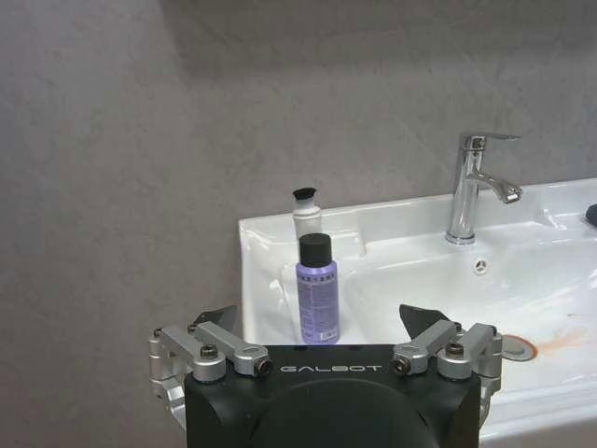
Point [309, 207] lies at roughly 48.7 cm from the camera.
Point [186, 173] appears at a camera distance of 62.4 cm.
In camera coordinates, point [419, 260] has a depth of 61.5 cm.
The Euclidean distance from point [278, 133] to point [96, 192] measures 32.1 cm.
